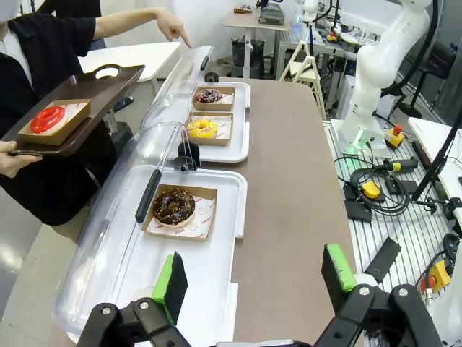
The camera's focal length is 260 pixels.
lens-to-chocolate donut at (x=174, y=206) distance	55.7cm
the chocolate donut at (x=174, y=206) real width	9.2cm
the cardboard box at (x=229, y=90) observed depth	98.4cm
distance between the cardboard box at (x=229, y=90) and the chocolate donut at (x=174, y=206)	60.2cm
